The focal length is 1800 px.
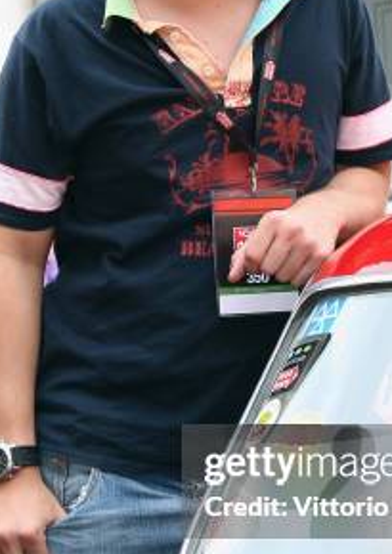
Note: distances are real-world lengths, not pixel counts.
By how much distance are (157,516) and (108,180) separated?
610mm

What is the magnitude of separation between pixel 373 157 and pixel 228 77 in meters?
0.36

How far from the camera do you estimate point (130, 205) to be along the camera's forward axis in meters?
3.24

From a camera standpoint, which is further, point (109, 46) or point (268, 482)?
point (109, 46)

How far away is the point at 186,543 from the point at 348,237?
761mm

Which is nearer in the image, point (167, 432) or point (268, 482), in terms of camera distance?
point (268, 482)

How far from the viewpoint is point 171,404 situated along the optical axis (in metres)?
3.22

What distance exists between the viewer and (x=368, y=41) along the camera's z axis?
11.2 ft

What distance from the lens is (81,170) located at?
327 centimetres

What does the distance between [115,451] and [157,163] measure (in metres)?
0.52

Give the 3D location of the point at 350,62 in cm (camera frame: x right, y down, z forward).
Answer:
(29, -41, 340)

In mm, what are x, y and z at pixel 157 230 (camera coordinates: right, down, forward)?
(-68, -83, 3203)

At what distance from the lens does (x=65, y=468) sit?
326 centimetres

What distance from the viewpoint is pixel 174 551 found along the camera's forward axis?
3.29m

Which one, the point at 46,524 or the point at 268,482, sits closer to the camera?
the point at 268,482

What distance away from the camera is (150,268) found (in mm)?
3219

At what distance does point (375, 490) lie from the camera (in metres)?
2.65

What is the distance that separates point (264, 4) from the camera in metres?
3.31

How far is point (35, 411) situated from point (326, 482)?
819 mm

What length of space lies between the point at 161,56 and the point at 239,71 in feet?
0.47

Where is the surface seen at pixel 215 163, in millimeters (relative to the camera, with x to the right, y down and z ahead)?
(34, -203, 3214)
